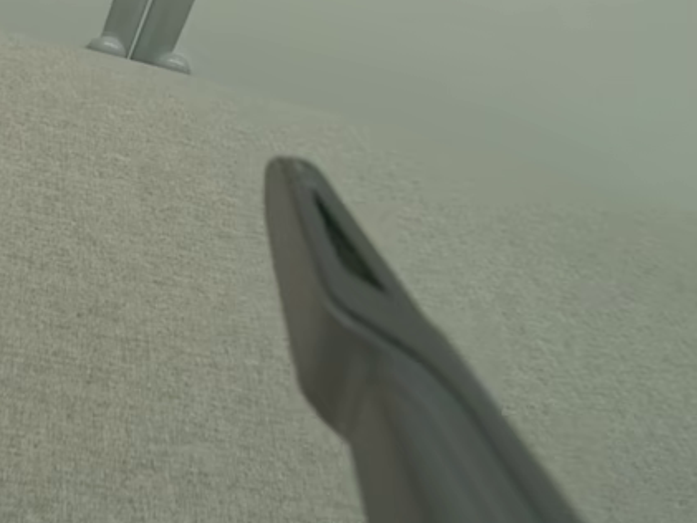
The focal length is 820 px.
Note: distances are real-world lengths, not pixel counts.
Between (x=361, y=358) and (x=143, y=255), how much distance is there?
8.89 inches

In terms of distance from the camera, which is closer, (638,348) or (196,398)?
(196,398)

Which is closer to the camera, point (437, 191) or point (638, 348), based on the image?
point (638, 348)

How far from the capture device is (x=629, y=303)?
1.485 ft

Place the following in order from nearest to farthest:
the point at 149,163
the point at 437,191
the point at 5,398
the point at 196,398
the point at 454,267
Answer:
1. the point at 5,398
2. the point at 196,398
3. the point at 149,163
4. the point at 454,267
5. the point at 437,191

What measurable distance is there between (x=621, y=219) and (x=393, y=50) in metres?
0.334

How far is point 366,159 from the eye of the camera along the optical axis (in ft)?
1.490

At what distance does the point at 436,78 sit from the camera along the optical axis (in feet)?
2.804

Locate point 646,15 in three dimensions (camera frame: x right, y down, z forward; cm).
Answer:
(27.9, -24.0, 87.1)

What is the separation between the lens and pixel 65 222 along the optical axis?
0.289 m

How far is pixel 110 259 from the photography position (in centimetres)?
28.6

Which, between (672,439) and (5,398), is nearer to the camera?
(5,398)

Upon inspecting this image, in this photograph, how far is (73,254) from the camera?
0.280 metres

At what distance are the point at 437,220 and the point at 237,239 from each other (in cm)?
12.8

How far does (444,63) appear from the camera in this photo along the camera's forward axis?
84.6 centimetres

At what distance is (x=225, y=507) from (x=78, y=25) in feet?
1.906

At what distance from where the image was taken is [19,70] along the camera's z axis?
363 mm

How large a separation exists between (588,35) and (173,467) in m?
0.742

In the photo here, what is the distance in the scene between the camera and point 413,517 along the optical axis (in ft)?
0.243

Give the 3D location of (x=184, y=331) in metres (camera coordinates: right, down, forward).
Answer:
(-0.054, 0.025, 0.280)

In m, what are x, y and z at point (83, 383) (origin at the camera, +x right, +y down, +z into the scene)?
(-0.078, 0.039, 0.243)

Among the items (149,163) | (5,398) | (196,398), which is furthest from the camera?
(149,163)

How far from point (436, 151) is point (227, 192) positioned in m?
0.191
